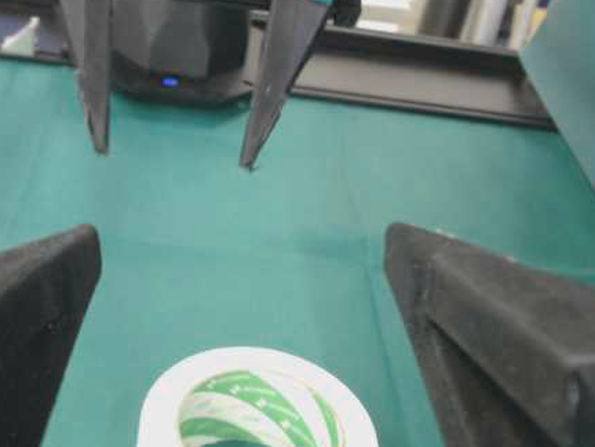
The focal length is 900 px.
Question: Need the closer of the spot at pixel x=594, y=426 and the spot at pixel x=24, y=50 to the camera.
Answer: Closer: the spot at pixel x=594, y=426

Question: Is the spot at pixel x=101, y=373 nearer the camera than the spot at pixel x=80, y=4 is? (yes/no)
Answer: no

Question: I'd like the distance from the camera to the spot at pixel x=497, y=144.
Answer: Somewhere near 82 centimetres.

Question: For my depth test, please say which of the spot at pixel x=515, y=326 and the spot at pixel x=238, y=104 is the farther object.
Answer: I think the spot at pixel x=238, y=104.

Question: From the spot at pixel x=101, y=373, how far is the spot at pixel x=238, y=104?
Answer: Estimated: 35 centimetres.

